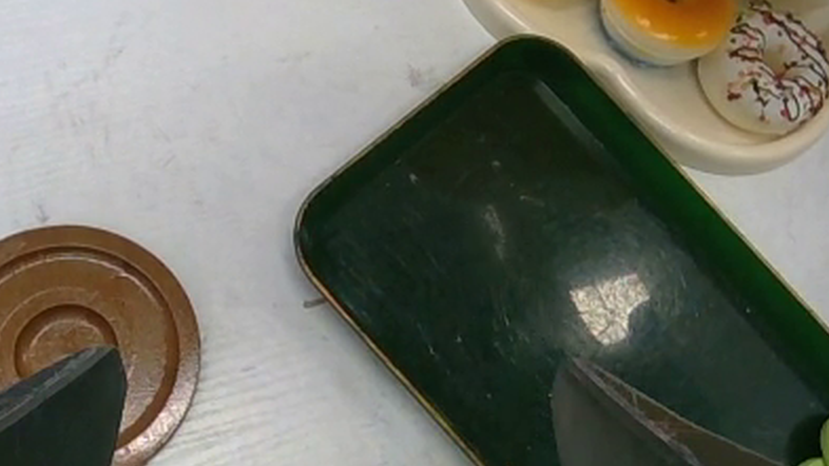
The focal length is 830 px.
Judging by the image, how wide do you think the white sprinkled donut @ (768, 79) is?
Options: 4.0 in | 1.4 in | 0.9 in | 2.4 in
2.4 in
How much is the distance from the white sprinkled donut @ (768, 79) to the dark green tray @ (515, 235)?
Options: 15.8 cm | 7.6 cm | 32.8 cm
15.8 cm
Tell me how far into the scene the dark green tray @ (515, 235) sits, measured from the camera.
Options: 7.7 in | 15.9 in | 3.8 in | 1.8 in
15.9 in
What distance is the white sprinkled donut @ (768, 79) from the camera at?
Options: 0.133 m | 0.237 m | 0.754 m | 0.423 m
0.423 m
